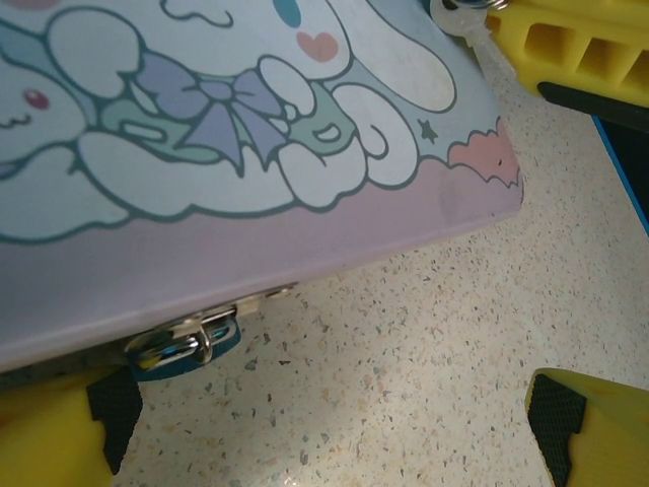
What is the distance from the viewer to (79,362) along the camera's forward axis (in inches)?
3.85

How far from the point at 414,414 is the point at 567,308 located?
171mm

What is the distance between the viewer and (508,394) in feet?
0.653

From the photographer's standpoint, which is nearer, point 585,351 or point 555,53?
point 555,53

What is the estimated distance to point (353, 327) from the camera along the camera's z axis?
0.152 meters

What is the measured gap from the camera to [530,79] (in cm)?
10.1

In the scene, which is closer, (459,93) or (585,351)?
(459,93)

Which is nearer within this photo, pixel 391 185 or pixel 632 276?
pixel 391 185

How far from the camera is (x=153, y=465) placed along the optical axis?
3.96 inches

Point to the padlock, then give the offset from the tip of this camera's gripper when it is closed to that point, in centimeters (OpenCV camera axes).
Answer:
(188, 340), offset (-3.2, -1.3, -0.6)

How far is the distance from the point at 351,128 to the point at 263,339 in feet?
0.275

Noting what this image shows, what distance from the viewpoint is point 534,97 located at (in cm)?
34.9

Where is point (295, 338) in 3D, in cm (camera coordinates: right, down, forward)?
(-1.0, 3.3, 13.6)

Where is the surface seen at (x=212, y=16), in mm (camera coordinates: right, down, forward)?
(-16, -32, 55)

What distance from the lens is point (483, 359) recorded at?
19.5 centimetres

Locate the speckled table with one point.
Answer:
(426, 345)

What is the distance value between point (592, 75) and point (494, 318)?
14.6cm

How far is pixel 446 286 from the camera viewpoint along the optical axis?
194 millimetres

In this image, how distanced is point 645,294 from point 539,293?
0.694 feet
